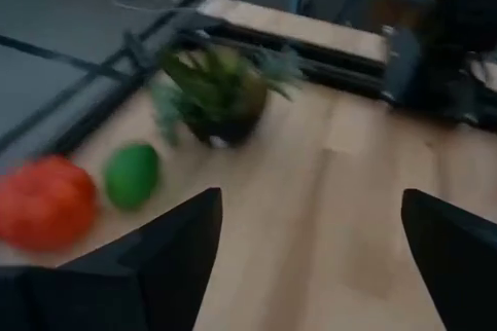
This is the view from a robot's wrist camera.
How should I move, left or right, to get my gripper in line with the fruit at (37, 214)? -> Easy: left.
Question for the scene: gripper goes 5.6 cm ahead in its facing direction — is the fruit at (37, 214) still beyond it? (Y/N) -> Y
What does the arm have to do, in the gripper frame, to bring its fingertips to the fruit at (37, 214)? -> It's 20.0 cm left, 7.6 cm down and 12.0 cm forward.
